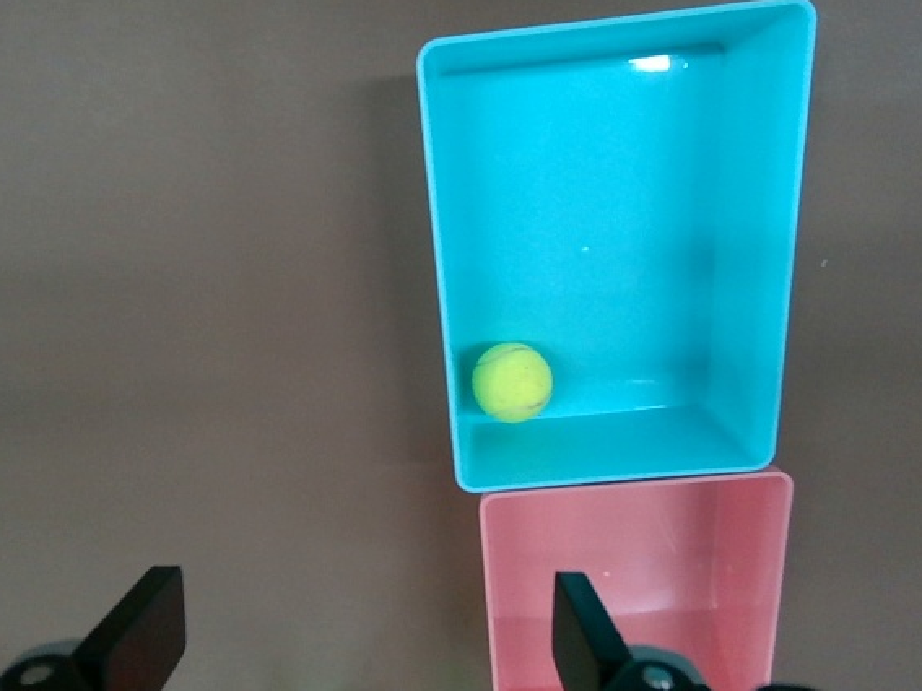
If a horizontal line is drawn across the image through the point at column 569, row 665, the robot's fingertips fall above it.
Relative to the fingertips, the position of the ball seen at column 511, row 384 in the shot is higher.
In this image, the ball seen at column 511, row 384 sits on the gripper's right.
